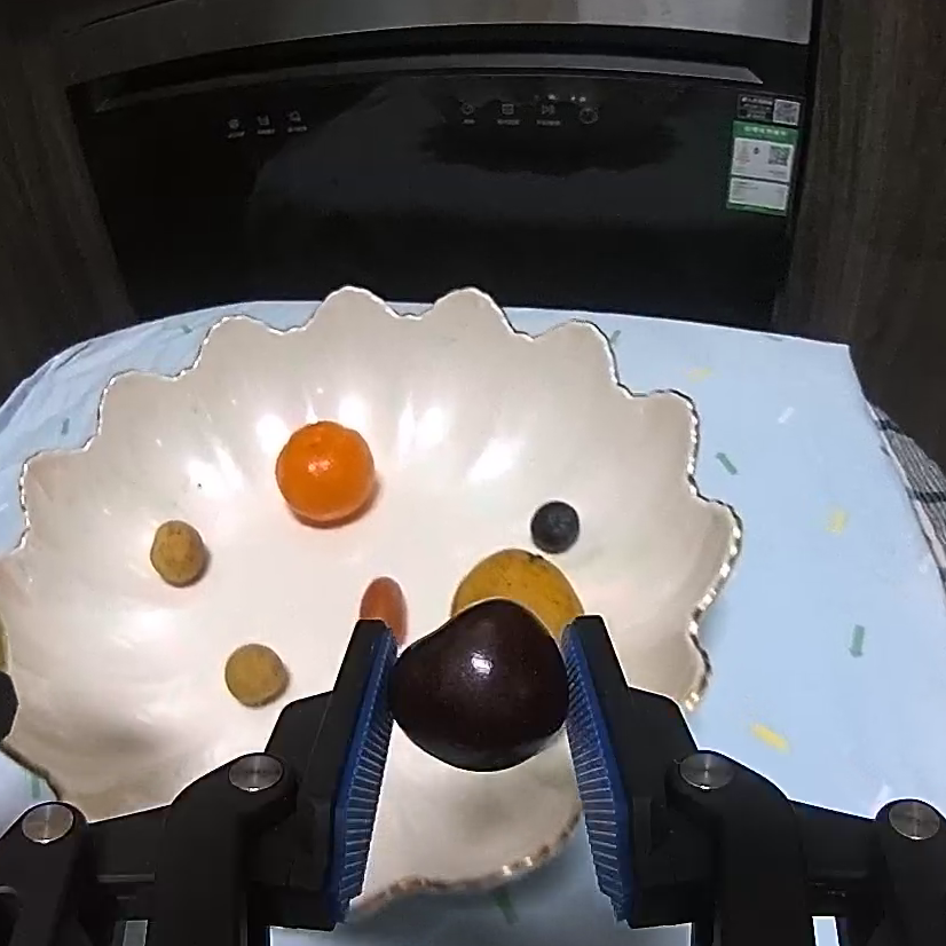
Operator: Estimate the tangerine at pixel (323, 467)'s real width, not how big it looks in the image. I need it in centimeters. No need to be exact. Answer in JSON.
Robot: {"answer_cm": 4}
